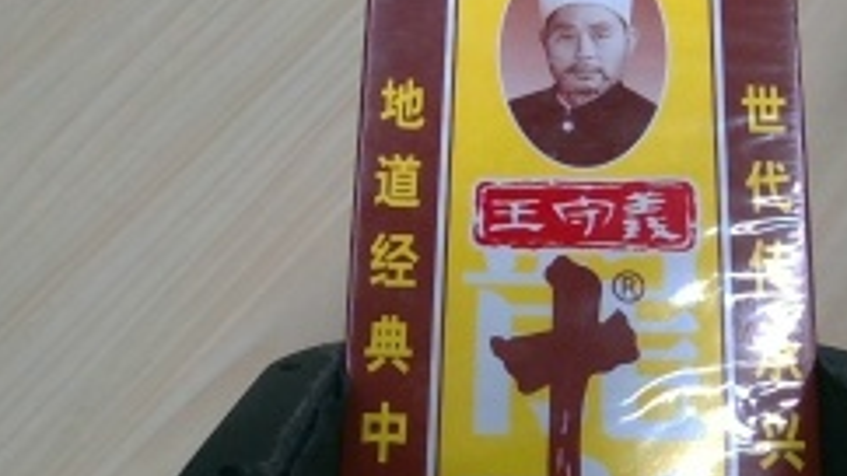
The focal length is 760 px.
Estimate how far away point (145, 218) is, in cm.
22.3
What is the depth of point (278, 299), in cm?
20.6
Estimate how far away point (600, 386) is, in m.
0.083
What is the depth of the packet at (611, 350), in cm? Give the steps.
True span ≈ 5.1 cm
Edge pixels: (348, 350), (813, 350)
Span in the image = 813 - 348 = 465 px
Distance = focal length * true span / span in the image = 760 * 5.1 / 465 = 8.3 cm
